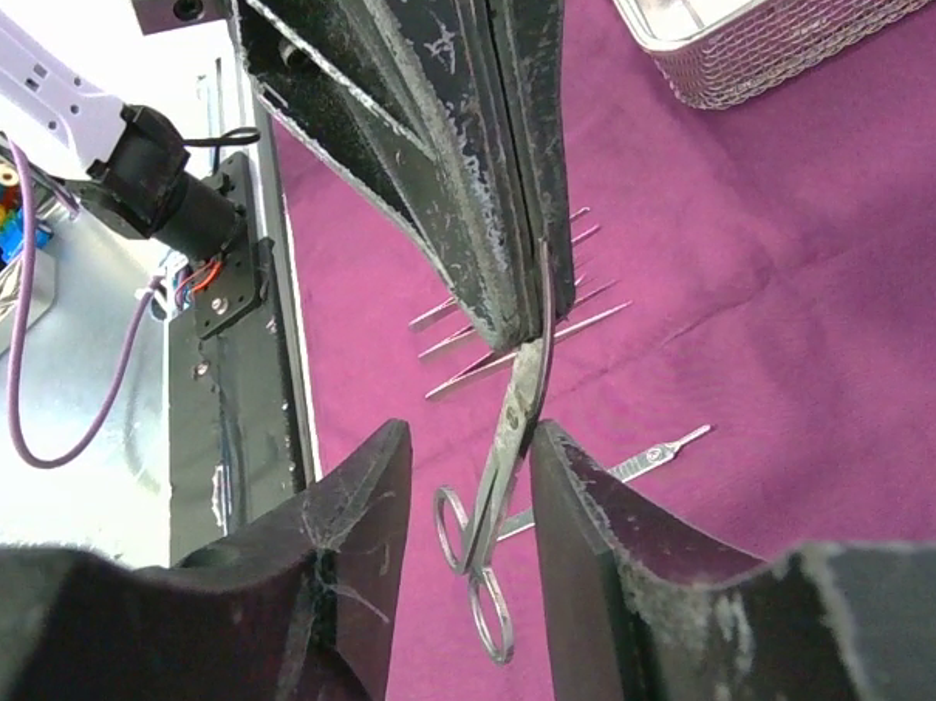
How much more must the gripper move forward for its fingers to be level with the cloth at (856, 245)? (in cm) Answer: The cloth at (856, 245): 15.5 centimeters.
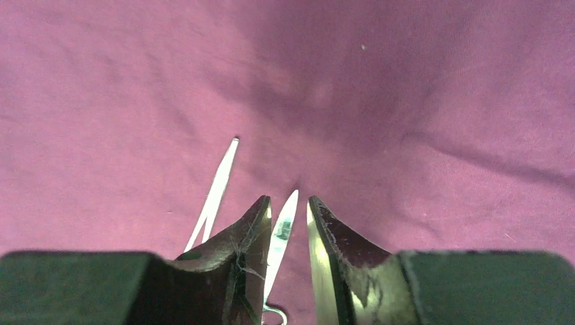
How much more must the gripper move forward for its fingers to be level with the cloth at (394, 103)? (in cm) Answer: The cloth at (394, 103): 4.7 centimeters.
